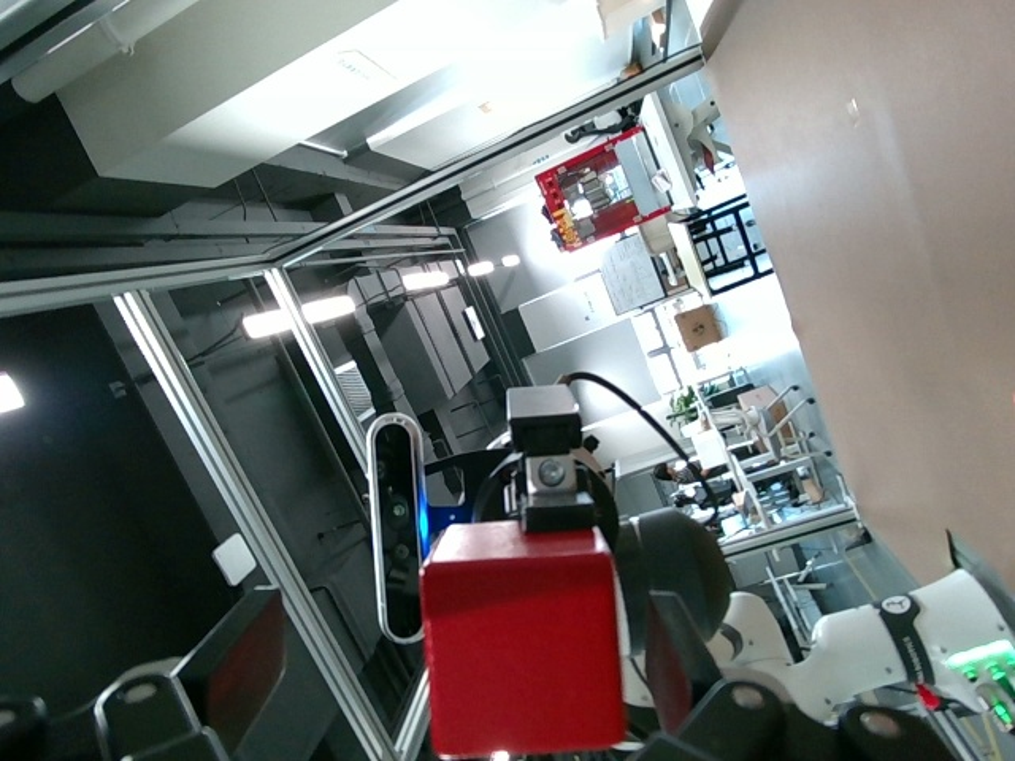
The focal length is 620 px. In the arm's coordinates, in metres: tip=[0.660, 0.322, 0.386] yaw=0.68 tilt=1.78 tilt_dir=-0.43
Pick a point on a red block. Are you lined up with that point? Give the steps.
Red block: at (519, 606)
Going straight down, the gripper lands at: (471, 606)
Offset right in the image: about 0.007 m
Offset up in the image: about -0.001 m
Image right, in the arm's axes = (cos(yaw), sin(yaw)) = (cos(0.68), sin(0.68)) = (0.778, 0.629)
Image up, in the arm's axes = (-sin(yaw), cos(yaw)) = (-0.629, 0.778)
Move = offset right * image right + offset up * image up = 0.007 * (0.778, 0.629) + (-0.001) * (-0.629, 0.778) = (0.006, 0.004) m
Goal = tip + move = (0.660, 0.322) + (0.006, 0.004) = (0.666, 0.326) m
Length of the move = sqrt(0.006^2 + 0.004^2) = 0.007 m
Lined up (within 0.02 m)? 0.007 < 0.02, so yes
